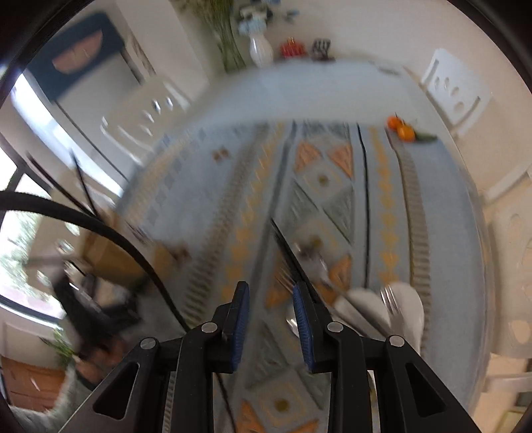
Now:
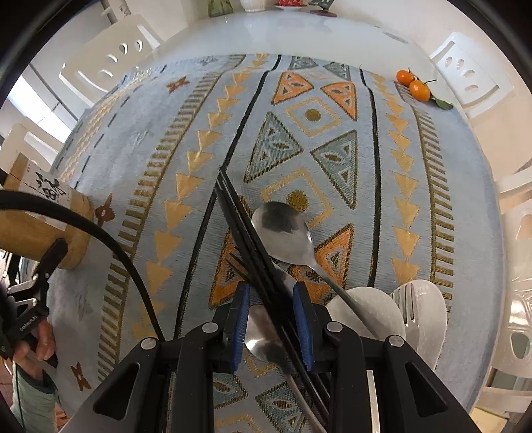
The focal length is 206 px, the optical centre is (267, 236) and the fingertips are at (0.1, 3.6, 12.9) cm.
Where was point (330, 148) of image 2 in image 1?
[335, 203]
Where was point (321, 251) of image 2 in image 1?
[331, 271]
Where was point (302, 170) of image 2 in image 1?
[317, 221]
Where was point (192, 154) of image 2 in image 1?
[244, 214]
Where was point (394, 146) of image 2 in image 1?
[381, 193]
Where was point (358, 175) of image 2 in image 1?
[355, 220]
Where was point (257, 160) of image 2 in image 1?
[288, 216]
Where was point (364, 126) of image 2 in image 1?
[359, 183]
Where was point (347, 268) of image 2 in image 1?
[349, 281]
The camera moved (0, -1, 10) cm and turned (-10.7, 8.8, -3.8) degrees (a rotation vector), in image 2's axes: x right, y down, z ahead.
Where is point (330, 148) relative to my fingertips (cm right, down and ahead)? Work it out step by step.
Match in image 1: (335, 203)
Lens distortion: large, but it has little effect on this depth
With the camera's turn undone = (335, 203) rotated by (10.7, -8.8, 3.8) degrees = (307, 168)
Disparity in x = 307 - 330 = -23 px
Pixels from centre = 307 - 267 = 40 px
Depth = (focal length · move right - pixels from centre · move ahead) / disparity = (206 · 0 - 40 · 10) / (-23) = (0 - 400) / (-23) = -400 / (-23) = 17.4 cm
Right of the camera ≈ 5.9 cm
Down from the camera ≈ -8.3 cm
Offset = (right, down, depth) - fingertips = (5.9, -8.3, 17.4) - (0.1, 3.6, 12.9) = (5.8, -11.9, 4.5) cm
Between the fingers? no
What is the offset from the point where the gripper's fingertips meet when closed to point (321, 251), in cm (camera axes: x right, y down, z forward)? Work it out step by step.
Match in image 1: (331, 271)
Lens distortion: too large to triangulate
Depth ≈ 14.4 cm
Right of the camera = (x - centre x) · depth / focal length = (321 - 267) · 14.4 / 206 = 3.8 cm
Down from the camera = (y - centre y) · depth / focal length = (251 - 236) · 14.4 / 206 = 1.0 cm
Offset = (right, down, depth) - fingertips = (3.8, 1.0, 14.4) - (0.1, 3.6, 12.9) = (3.7, -2.6, 1.5) cm
Between the fingers? no
